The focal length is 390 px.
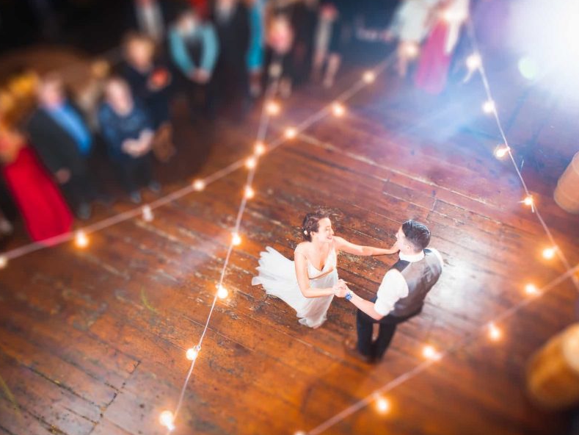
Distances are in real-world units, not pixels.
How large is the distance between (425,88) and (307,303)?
2.20m

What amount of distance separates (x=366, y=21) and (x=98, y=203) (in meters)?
3.85

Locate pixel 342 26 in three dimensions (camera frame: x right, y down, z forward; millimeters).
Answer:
(634, -2285, 4548)

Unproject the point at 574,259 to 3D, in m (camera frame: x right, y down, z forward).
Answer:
(1.79, 0.26, 2.37)

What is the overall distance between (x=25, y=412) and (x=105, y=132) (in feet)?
7.40

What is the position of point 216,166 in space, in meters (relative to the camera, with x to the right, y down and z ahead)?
(-0.72, -0.50, 3.79)

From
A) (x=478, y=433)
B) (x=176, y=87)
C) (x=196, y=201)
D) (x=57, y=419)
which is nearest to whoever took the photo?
(x=478, y=433)

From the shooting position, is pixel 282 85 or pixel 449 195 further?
pixel 282 85

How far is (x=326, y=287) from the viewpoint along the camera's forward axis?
2300mm

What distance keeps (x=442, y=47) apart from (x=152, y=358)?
324 cm

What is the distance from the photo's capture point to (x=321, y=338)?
7.96ft

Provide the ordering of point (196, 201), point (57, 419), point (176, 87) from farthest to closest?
point (176, 87)
point (196, 201)
point (57, 419)

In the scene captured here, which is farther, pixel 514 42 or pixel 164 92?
pixel 164 92

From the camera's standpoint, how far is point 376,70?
4.29m

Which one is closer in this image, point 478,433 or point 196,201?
point 478,433

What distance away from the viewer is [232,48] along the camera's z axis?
14.2 ft

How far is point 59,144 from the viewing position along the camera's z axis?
11.5 ft

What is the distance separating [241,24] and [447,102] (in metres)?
2.48

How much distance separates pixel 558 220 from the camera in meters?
2.37

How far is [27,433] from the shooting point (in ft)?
8.33

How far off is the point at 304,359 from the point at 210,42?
3.44 meters

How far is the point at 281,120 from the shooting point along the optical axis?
163 inches

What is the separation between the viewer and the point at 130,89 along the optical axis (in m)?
3.81
